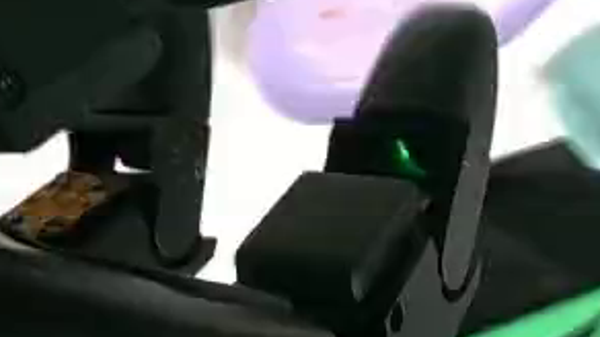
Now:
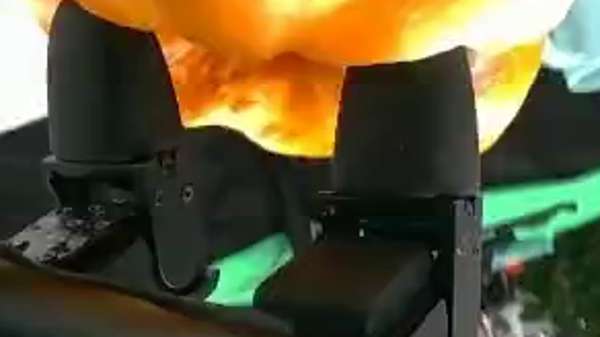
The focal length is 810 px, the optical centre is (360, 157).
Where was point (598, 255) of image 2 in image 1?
out of view
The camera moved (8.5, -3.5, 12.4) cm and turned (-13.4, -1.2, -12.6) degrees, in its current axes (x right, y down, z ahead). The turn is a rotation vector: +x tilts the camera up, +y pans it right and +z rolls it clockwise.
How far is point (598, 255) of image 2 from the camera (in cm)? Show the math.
Same point in image 1: out of view, so can't triangulate
Estimated depth ≈ 423.8 cm
